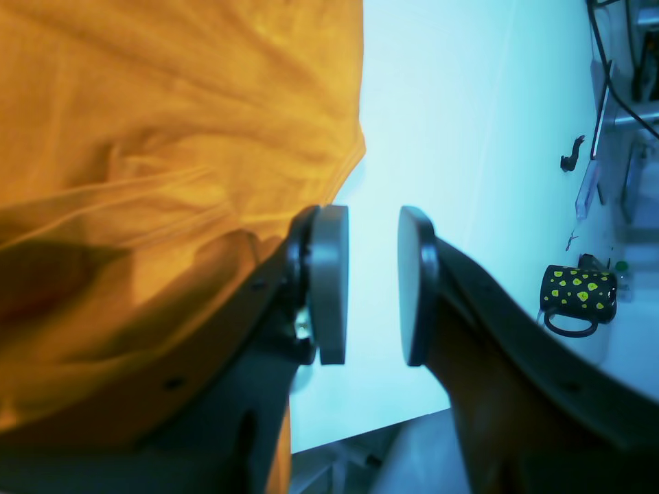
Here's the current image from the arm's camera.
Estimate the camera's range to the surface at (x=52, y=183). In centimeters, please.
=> 14.6 centimeters
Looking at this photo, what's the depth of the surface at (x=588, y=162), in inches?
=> 24.5 inches
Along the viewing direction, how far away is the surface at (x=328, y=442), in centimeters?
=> 26.4 centimeters
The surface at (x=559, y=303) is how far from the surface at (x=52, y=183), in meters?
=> 0.582 meters
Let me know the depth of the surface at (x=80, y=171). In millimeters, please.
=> 151 millimeters
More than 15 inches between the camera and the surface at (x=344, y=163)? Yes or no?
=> No
